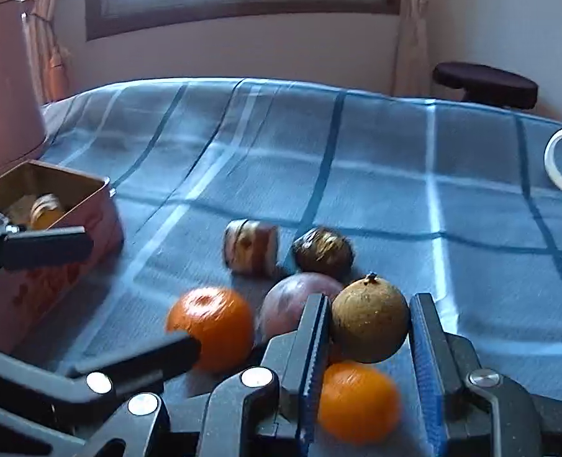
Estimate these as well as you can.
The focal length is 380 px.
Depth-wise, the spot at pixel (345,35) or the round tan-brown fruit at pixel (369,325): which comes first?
the round tan-brown fruit at pixel (369,325)

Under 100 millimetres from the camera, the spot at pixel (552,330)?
no

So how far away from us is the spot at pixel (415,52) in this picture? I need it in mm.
2076 millimetres

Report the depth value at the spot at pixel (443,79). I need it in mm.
1790 millimetres

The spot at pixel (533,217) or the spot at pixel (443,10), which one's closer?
the spot at pixel (533,217)

